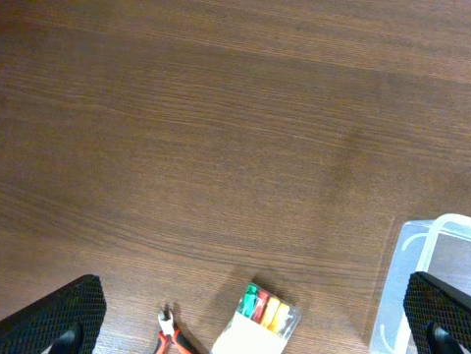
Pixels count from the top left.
In the photo, does the pliers at 170,334 appear to the left of the hand? Answer yes or no. -> Yes.
Report the distance the pliers at 170,334 lies ahead of the fingertips along the gripper's heading. -> 183 mm.
Looking at the wrist camera feed, what's the up/down separation between the pliers at 170,334 and the gripper's pointing line? -> 258 mm down.
